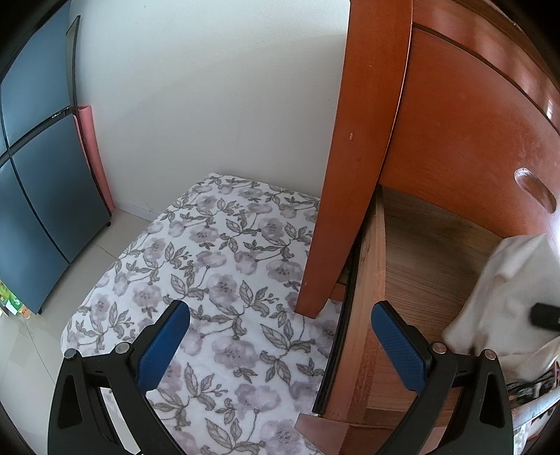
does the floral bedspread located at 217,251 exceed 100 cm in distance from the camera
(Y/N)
N
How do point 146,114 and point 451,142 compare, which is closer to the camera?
point 451,142
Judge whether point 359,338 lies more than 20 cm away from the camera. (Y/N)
N
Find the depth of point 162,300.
36.4 cm
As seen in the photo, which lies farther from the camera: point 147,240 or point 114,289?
point 147,240
